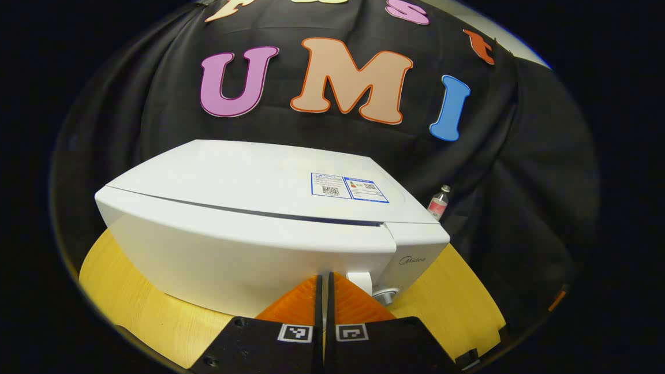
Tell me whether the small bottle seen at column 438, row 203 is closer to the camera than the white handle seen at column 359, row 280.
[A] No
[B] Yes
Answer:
[A] No
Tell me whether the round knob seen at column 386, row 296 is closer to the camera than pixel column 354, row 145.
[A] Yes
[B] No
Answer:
[A] Yes
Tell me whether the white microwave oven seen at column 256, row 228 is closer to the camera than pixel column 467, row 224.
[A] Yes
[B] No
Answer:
[A] Yes
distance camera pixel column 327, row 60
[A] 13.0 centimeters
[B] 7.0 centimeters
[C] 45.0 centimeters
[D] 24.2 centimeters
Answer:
[C] 45.0 centimeters
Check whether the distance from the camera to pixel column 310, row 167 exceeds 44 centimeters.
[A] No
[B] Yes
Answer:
[A] No
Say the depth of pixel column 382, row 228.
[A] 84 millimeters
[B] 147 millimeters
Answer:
[B] 147 millimeters
